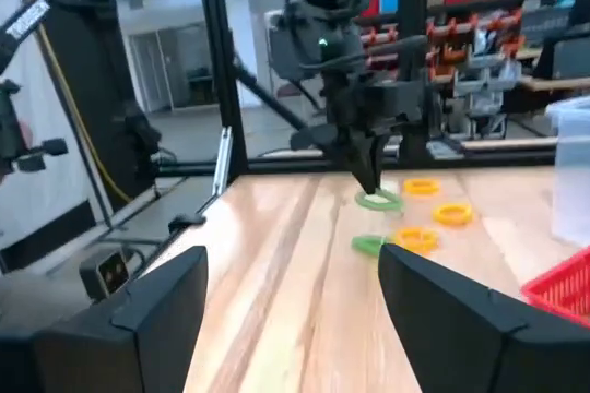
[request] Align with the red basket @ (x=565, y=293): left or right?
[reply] right
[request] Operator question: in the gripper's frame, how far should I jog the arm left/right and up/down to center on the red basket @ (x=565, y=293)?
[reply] right: 238 millimetres, down: 114 millimetres
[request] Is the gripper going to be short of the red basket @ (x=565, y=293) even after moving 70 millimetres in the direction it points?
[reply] yes
